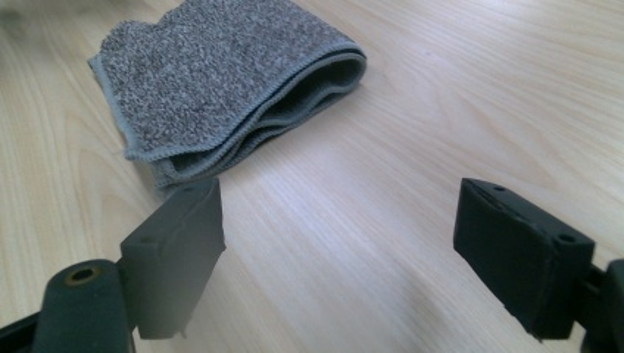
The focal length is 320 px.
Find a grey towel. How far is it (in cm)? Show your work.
Pixel: (217, 77)
Edge pixels: (116, 119), (340, 32)
Size in the image = √((340 - 116)² + (119 - 32)²) = 240 px
Actual size ≈ 13.0 cm
Distance = focal length × actual size / size in the image = 320 × 13.0 / 240 = 17.3 cm
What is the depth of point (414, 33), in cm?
22.6
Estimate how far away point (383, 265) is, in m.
0.134
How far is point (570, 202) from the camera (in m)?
0.142
